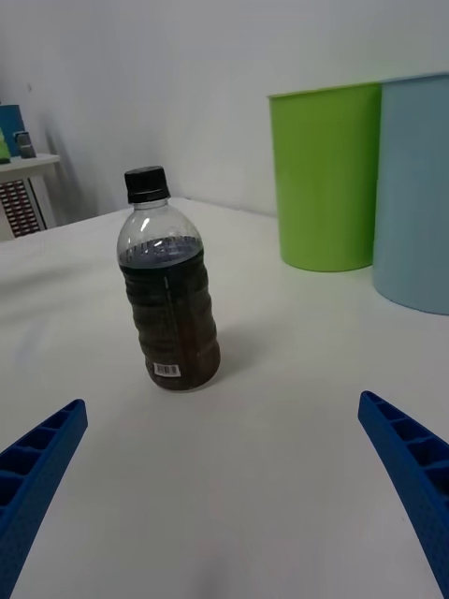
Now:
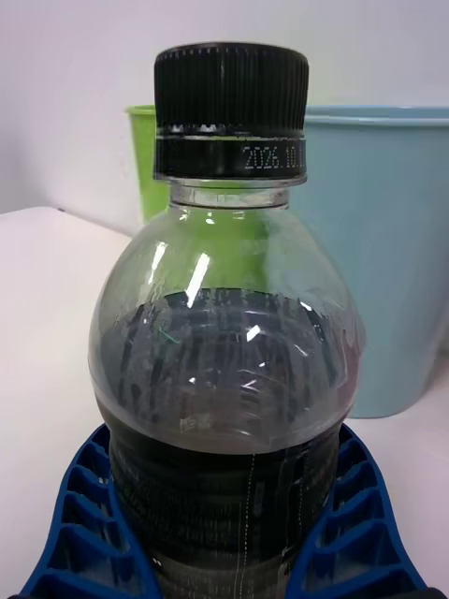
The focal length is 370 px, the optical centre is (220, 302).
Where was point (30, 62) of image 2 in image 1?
[173, 80]
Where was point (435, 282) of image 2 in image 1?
out of view
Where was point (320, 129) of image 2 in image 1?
[419, 83]
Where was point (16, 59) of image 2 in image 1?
[162, 80]
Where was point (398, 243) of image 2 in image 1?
out of view
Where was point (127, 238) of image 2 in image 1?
[247, 214]
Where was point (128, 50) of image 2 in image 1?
[256, 57]
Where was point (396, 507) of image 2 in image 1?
out of view
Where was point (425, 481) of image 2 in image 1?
out of view
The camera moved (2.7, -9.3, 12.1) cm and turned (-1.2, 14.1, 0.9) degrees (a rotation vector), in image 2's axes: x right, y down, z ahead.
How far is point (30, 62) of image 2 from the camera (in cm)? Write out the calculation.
Match in image 1: (173, 80)
Lens distortion: too large to triangulate
Depth ≈ 67.0 cm
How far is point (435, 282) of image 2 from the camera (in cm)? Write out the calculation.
Match in image 1: out of view, so can't triangulate
Depth ≈ 23.5 cm
